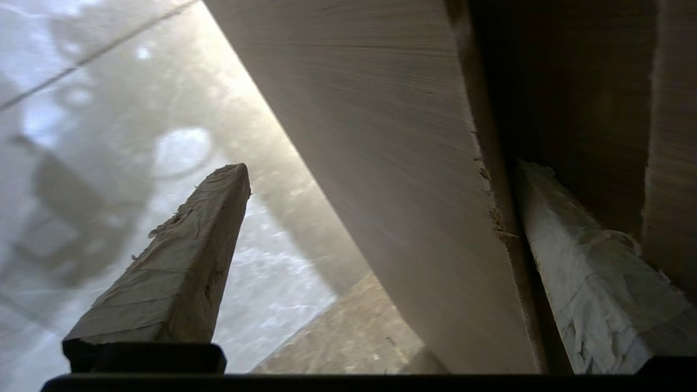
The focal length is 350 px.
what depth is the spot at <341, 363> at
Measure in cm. 59.5 centimeters.
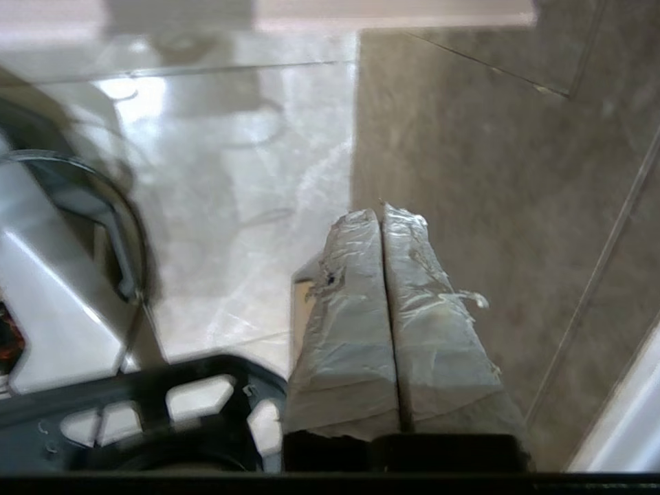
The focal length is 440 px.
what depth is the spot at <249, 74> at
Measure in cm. 69.0 centimeters.
